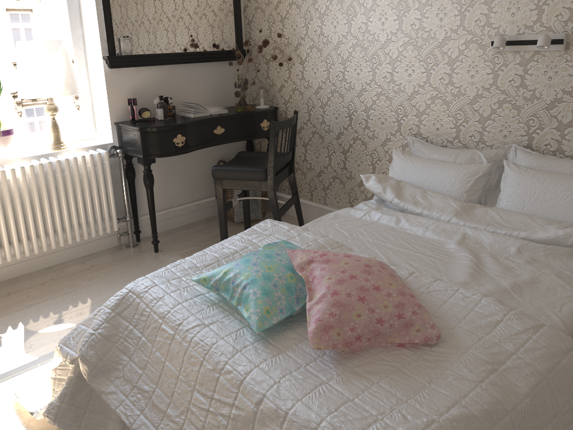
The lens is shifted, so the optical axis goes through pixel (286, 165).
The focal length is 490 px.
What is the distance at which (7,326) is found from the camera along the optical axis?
2391 mm

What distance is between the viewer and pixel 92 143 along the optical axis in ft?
10.5

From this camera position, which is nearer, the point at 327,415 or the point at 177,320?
the point at 327,415

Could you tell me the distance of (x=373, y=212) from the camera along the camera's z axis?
224cm

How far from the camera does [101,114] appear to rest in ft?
10.7

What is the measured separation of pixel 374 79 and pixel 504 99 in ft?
2.61

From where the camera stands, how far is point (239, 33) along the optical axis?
3.72 meters

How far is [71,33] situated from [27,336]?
6.10 ft

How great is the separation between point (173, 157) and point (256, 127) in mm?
634

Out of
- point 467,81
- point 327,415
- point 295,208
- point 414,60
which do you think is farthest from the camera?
point 295,208

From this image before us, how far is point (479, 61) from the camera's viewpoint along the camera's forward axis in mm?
2455

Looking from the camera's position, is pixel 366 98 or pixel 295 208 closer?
pixel 366 98

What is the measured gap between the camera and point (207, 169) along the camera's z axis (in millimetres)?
3732

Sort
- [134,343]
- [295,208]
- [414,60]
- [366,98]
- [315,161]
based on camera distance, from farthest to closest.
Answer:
[315,161] > [295,208] > [366,98] > [414,60] > [134,343]

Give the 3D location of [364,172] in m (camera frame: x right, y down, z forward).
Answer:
(0.49, 0.05, 3.15)

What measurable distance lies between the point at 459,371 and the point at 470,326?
0.61 ft

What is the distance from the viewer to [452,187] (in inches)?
91.0

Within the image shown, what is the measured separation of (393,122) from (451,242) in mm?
1136

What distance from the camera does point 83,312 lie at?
2491mm

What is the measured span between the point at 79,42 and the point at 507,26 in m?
2.54

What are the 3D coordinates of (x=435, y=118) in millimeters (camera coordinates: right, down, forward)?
(813, -253, 2701)

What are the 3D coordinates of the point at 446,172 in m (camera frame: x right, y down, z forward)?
(0.76, 0.03, 2.36)
